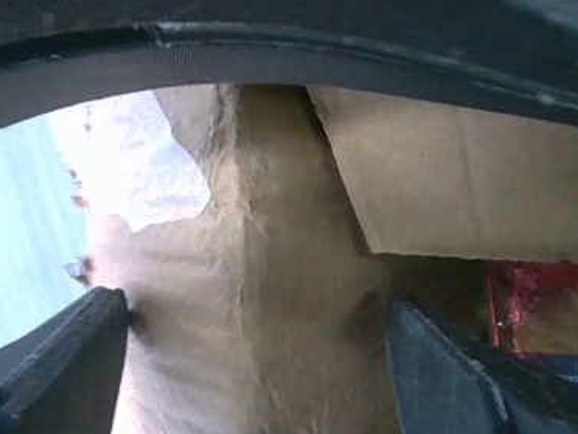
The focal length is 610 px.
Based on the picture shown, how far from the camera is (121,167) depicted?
13.7 cm

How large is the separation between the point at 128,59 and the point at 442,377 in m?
0.075

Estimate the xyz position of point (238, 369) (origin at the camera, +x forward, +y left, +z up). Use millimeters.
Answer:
(131, 11, -33)

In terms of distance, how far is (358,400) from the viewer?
158 mm

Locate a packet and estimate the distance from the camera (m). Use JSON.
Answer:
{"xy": [572, 327], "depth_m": 0.211}

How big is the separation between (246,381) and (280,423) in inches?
0.59

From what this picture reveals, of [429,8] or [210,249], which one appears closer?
[429,8]

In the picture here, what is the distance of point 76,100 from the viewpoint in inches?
2.88

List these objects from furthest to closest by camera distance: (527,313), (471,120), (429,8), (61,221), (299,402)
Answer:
1. (61,221)
2. (527,313)
3. (299,402)
4. (471,120)
5. (429,8)

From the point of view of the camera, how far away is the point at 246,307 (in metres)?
0.128

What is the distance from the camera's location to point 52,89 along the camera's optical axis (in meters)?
0.067

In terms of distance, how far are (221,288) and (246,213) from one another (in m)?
0.017

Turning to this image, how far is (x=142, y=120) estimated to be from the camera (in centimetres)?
13.3

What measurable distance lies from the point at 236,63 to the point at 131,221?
0.082 m

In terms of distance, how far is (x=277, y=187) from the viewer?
5.09 inches

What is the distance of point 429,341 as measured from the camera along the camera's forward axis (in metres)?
0.114

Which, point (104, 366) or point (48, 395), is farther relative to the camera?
point (104, 366)

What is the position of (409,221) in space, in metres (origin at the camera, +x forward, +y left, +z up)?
(0.136, -0.027, -0.001)
